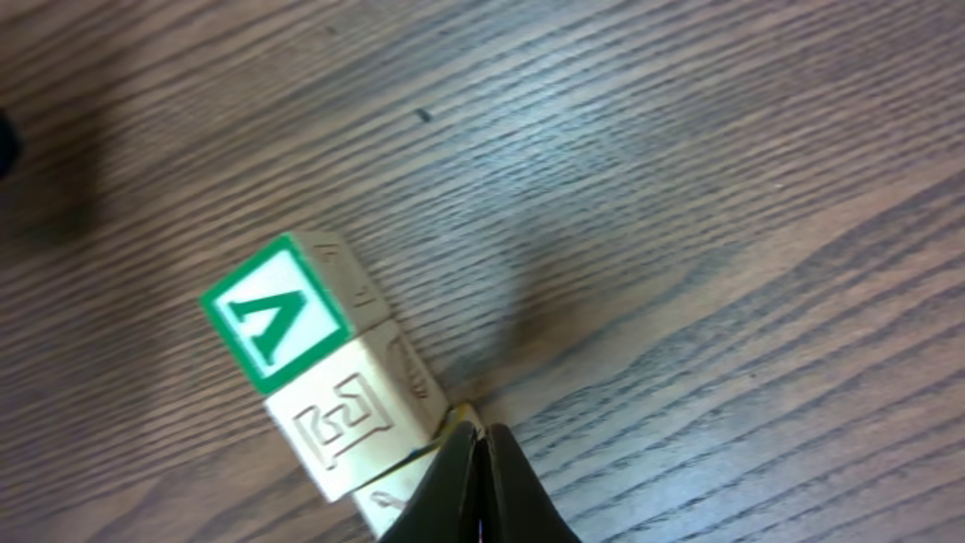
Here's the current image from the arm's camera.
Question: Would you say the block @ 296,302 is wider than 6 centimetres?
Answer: No

